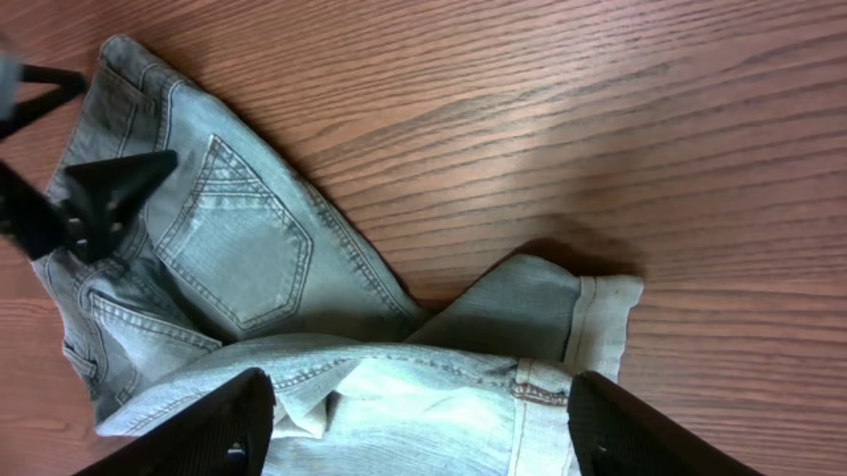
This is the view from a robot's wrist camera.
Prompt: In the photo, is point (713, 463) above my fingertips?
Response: No.

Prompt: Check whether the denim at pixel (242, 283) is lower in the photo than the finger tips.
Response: No.

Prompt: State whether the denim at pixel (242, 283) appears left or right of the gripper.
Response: Left.

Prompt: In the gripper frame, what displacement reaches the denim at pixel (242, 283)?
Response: 0.148 m left, 0.111 m down, 0.233 m forward.

